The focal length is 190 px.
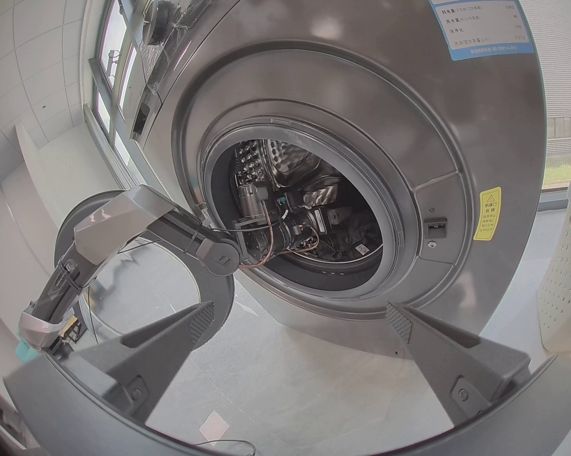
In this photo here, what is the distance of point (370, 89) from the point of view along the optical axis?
0.329 ft

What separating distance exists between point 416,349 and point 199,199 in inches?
14.95

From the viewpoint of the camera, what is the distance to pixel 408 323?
72 millimetres

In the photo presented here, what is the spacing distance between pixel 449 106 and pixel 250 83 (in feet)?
0.540

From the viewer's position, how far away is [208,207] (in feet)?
1.108

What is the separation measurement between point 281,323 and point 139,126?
73.7 centimetres

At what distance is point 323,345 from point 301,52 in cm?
68.0

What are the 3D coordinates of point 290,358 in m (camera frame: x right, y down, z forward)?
(0.011, 0.438, 0.551)

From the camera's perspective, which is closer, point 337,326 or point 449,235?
point 449,235

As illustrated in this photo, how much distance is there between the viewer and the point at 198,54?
12.9cm

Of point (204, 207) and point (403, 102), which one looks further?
point (204, 207)

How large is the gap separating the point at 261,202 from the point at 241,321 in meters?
0.699

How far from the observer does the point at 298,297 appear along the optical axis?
1.352 feet

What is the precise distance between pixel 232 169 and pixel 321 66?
236mm

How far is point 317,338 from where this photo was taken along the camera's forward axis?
0.568 meters

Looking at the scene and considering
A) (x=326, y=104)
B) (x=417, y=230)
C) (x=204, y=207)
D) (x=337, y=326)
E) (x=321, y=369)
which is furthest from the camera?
(x=321, y=369)

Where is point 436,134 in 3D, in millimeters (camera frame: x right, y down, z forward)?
(105, -63, 95)

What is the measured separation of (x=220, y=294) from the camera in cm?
41.8

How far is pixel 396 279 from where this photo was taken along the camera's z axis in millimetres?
216

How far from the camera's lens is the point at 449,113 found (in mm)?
79

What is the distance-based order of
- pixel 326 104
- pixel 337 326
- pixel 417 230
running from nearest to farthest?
pixel 326 104 → pixel 417 230 → pixel 337 326

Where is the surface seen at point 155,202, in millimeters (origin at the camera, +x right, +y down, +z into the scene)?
(-178, -31, 222)

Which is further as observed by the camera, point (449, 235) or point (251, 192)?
point (251, 192)
